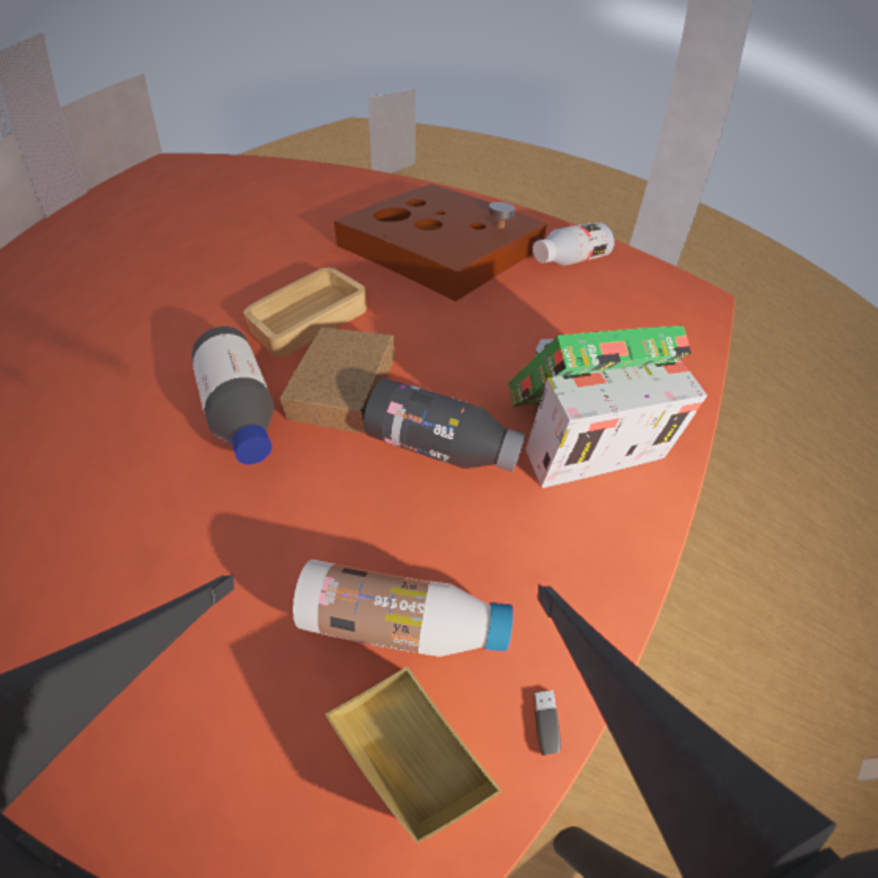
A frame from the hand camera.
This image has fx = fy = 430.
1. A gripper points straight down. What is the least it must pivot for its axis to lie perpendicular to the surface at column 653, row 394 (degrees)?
0 deg.
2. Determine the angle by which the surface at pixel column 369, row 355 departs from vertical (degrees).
90 deg.
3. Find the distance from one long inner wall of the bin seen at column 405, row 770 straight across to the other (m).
0.050 meters.
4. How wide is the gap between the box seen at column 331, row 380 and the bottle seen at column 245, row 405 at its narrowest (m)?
0.006 meters.
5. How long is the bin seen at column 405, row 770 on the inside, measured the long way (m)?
0.084 meters.
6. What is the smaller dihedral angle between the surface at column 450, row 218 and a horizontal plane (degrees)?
2 deg.
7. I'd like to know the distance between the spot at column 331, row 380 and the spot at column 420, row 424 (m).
0.096 meters.
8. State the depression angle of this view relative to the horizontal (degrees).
53 deg.
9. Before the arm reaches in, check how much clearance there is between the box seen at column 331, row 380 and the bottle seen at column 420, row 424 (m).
0.008 meters.
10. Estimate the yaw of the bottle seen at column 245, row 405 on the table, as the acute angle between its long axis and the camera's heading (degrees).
34 deg.
